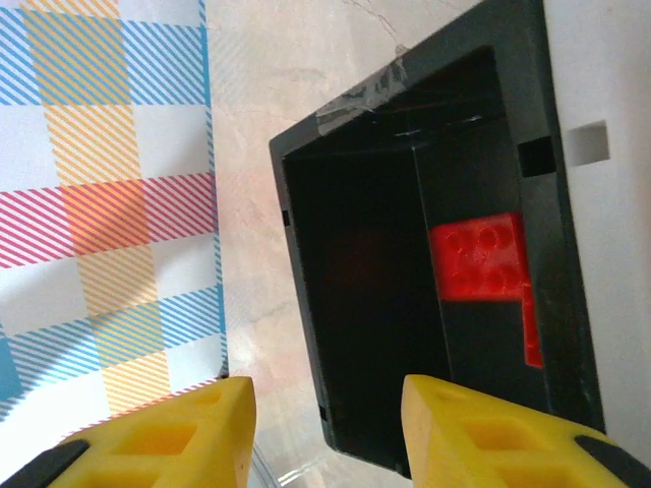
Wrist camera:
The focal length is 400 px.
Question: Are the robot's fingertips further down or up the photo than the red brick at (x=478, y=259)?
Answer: The robot's fingertips are further down in the photo.

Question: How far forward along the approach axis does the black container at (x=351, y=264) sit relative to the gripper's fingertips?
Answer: Approximately 9.5cm.

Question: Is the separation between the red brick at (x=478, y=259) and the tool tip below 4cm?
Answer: no

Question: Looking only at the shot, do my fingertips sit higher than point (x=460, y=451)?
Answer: Yes.

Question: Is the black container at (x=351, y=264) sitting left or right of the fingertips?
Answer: The answer is right.

